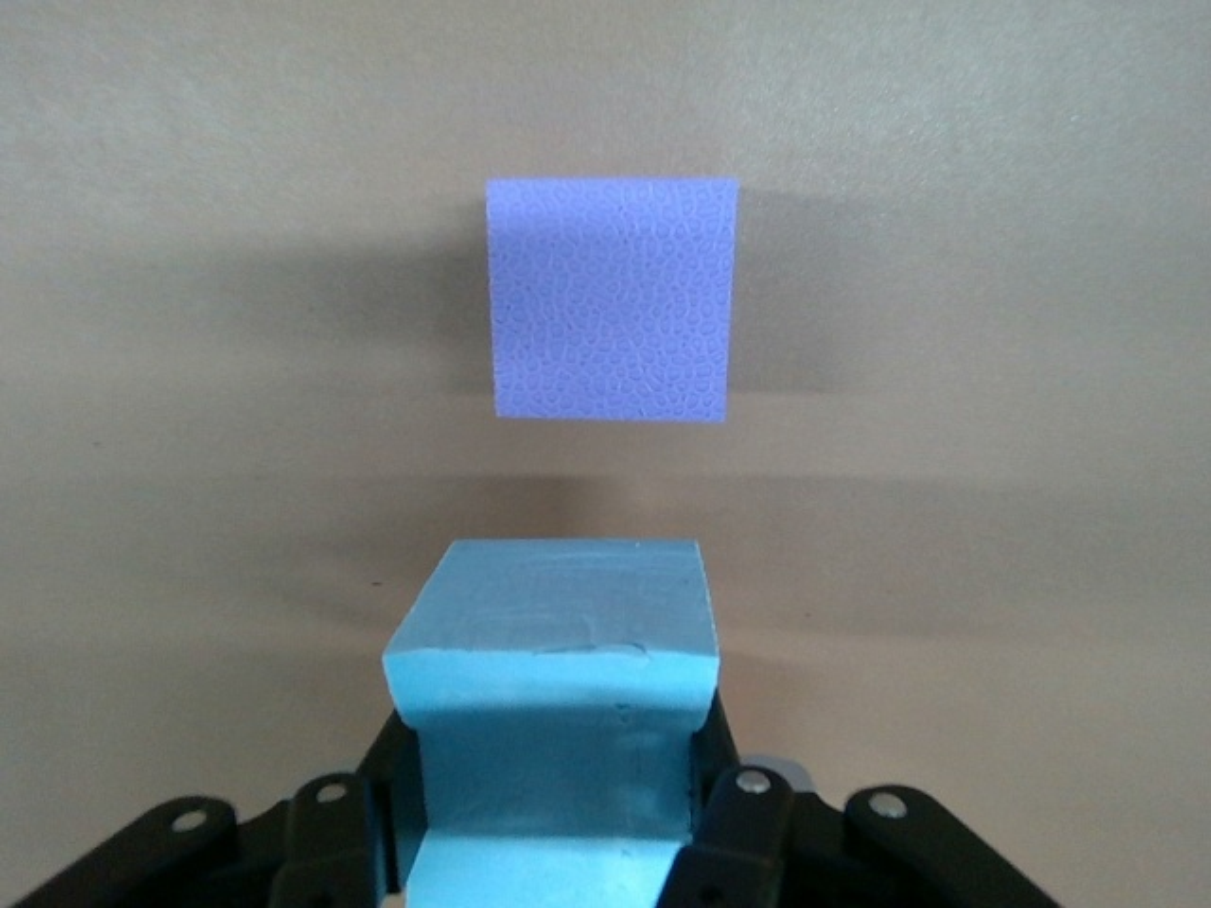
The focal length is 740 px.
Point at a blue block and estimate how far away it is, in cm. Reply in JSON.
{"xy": [553, 666], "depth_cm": 13.1}
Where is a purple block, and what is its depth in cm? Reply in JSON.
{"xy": [612, 269], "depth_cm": 18.4}
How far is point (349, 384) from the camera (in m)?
0.262
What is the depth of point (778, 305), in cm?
23.9
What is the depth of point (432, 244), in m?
0.242
